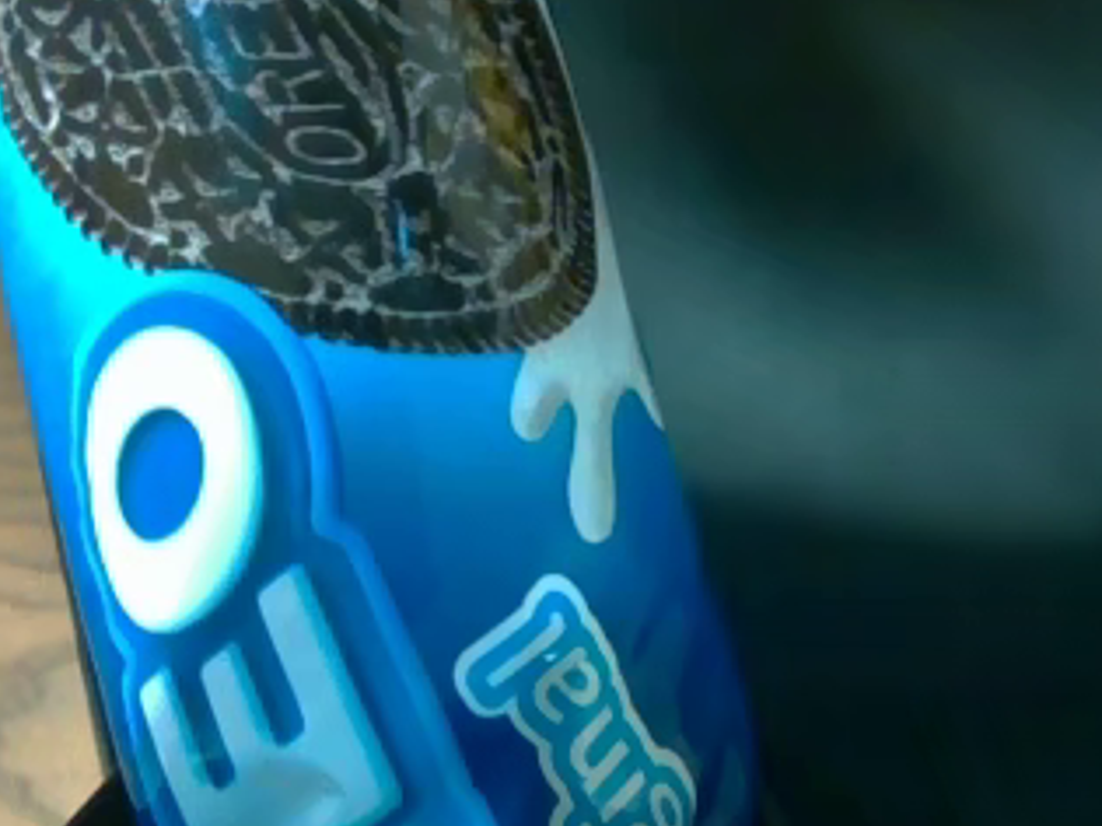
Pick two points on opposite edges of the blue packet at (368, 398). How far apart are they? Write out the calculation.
Physical size ≈ 3.9 cm
Edge pixels: (45, 470), (636, 339)
Size in pixels = √((636 − 45)² + (470 − 339)²) = 605 px
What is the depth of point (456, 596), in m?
0.07
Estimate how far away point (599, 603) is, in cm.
6.9
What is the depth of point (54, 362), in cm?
7.1
